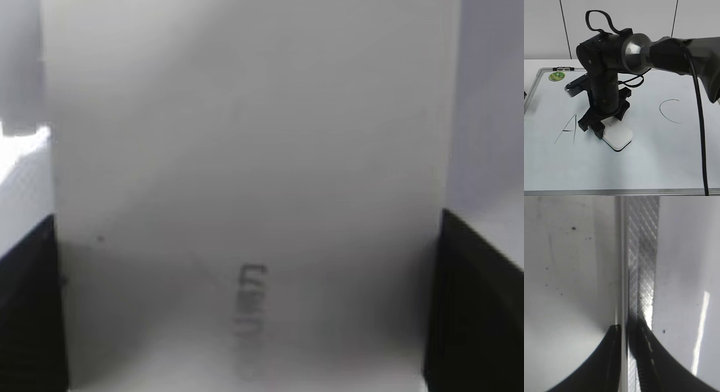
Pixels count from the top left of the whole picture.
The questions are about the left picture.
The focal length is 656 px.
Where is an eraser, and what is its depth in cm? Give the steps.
Position in the image: (251, 63)
Opposite edges: (54, 178), (445, 178)
Apparent span = 445 - 54 = 391 px
True span ≈ 6.2 cm
Depth = focal length · true span / apparent span = 656 · 6.2 / 391 = 10.4 cm
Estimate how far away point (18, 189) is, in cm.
14.7
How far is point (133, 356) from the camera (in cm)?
11.1
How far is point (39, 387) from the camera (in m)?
0.10
